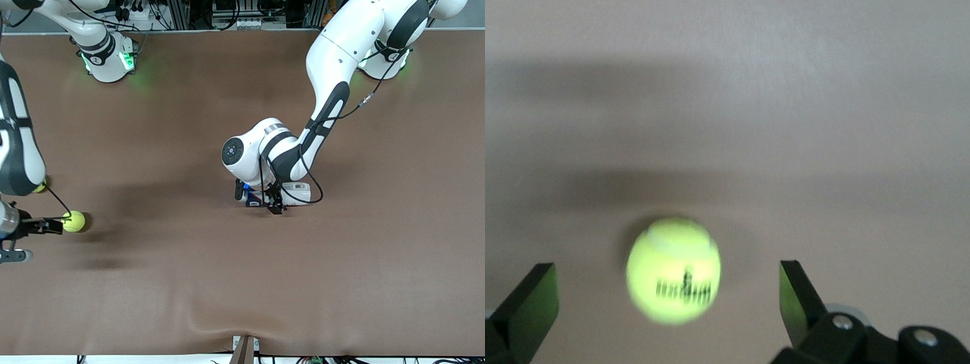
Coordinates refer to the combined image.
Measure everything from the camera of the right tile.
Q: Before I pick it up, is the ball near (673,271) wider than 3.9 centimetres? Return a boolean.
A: True
